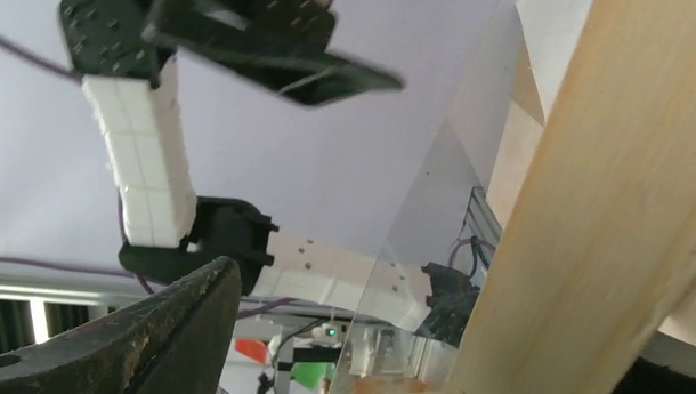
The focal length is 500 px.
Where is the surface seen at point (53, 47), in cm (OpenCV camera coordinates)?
(-43.0, -21.9, 74.6)

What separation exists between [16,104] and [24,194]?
0.155 metres

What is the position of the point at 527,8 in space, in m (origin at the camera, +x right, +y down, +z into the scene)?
(0.263, -0.275, 0.700)

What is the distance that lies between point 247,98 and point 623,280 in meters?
0.769

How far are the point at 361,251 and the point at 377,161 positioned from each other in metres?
0.182

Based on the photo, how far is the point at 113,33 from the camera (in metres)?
0.343

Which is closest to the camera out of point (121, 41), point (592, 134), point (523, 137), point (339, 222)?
point (592, 134)

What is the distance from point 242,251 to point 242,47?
0.937 feet

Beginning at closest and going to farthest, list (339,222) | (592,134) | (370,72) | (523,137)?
1. (592,134)
2. (370,72)
3. (523,137)
4. (339,222)

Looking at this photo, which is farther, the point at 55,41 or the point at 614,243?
the point at 55,41

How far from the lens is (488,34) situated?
2.475ft

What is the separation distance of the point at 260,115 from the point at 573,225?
767 millimetres

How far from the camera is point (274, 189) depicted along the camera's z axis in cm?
86.1

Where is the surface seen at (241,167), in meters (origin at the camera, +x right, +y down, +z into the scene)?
(-0.176, -0.050, 0.841)

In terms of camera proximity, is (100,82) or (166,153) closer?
(100,82)

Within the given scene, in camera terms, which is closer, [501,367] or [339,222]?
[501,367]

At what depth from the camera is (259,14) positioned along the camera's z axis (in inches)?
10.90

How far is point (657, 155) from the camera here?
5.9 centimetres

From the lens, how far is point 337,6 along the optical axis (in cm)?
73.3

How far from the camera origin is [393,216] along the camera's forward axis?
0.894 meters

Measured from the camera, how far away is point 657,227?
60 millimetres

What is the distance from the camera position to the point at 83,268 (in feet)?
2.997

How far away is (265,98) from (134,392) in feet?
2.412
